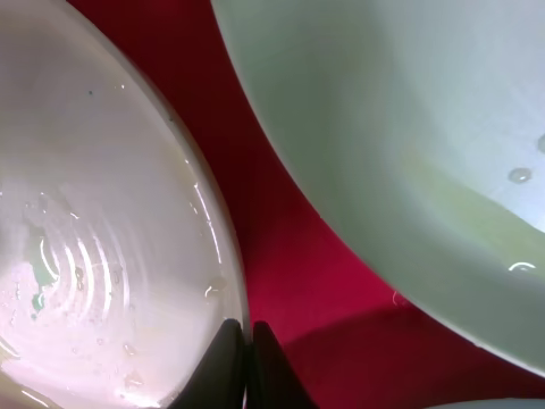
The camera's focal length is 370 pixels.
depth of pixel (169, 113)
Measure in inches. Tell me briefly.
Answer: 3.8 inches.
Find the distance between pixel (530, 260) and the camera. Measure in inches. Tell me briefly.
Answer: Somewhere near 3.3 inches.
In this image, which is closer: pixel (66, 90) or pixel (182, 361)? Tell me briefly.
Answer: That's pixel (66, 90).
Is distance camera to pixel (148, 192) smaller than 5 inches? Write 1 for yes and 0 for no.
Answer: 1
